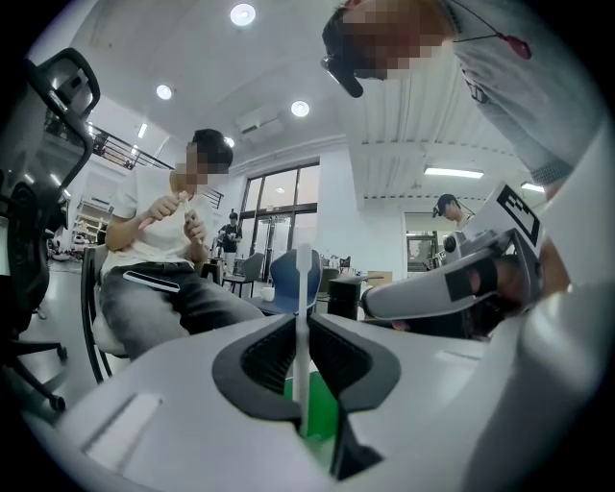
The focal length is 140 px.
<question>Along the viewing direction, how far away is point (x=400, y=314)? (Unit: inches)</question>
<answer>3.3 in</answer>
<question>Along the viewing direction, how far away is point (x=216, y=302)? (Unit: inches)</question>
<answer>13.0 in</answer>
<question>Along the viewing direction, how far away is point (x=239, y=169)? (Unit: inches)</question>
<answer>213.0 in</answer>
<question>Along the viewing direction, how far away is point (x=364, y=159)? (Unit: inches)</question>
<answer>82.2 in</answer>
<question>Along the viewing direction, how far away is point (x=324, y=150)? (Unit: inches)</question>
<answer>174.0 in</answer>
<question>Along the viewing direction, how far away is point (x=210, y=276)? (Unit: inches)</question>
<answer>22.6 in</answer>
